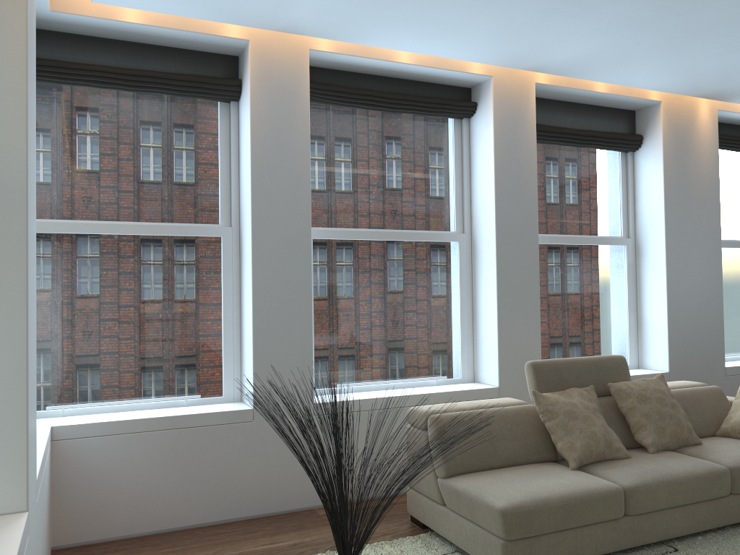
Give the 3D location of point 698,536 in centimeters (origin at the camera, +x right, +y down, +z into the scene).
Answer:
(180, 142, 352)

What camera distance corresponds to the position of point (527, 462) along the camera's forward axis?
368cm

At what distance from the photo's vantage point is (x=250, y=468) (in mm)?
3984

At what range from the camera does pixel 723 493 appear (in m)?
3.58

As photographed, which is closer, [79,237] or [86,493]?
[86,493]

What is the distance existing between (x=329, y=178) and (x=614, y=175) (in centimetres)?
274

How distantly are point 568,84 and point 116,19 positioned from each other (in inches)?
132

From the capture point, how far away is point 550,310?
17.7 feet

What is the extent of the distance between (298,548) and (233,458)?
735 mm

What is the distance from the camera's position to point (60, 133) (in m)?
3.94

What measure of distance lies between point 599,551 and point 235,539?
6.44ft

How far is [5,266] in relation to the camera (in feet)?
6.95

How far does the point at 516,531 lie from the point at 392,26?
114 inches

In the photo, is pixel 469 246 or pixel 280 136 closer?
pixel 280 136

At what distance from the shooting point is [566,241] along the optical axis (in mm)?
5469

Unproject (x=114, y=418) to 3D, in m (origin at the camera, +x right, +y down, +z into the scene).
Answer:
(-1.50, 0.82, 3.76)

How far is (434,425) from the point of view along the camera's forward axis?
3.59 meters

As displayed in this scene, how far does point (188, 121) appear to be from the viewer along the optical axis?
4.26m

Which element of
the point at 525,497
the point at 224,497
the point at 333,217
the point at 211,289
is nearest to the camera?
the point at 525,497

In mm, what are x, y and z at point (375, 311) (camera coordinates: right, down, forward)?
(40, 248, 4727)

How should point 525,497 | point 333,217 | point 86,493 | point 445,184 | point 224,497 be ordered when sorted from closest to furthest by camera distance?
point 525,497 → point 86,493 → point 224,497 → point 333,217 → point 445,184

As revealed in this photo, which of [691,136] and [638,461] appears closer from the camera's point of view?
[638,461]

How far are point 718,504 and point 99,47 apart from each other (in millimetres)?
4524
